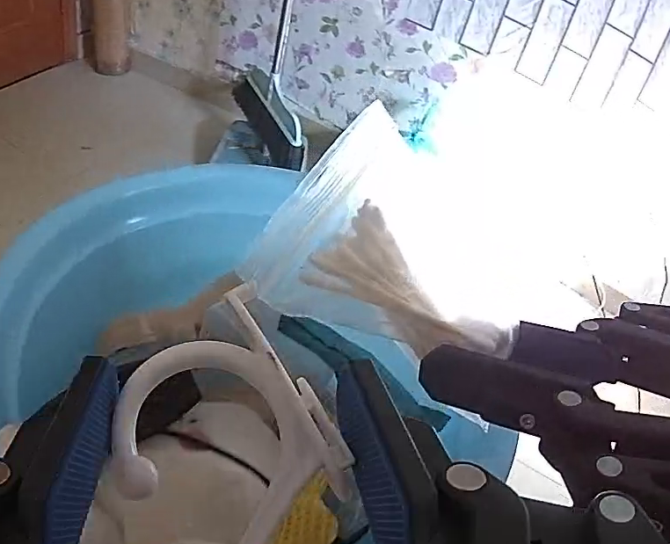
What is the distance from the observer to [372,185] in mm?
166

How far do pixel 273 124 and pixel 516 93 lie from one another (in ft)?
1.980

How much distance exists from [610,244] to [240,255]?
1.205 metres

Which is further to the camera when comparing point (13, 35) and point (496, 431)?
point (13, 35)

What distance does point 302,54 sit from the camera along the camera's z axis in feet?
4.527

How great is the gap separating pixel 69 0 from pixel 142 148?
684 mm

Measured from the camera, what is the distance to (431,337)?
155mm

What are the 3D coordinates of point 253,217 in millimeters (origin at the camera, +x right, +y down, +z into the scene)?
(-49, -33, 322)

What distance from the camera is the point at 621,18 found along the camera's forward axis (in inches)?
37.70

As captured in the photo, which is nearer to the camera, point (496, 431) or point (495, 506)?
point (495, 506)

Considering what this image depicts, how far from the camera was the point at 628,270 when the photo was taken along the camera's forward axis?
1.265 meters

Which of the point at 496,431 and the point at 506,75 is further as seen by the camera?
the point at 506,75

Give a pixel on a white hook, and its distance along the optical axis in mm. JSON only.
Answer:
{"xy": [312, 457], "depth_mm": 114}

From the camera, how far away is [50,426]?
86 millimetres

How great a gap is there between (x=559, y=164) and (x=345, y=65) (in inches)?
23.69

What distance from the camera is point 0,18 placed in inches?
50.71

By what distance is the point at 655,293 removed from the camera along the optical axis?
1.260 metres

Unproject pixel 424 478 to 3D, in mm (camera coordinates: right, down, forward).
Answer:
(15, 33, 83)
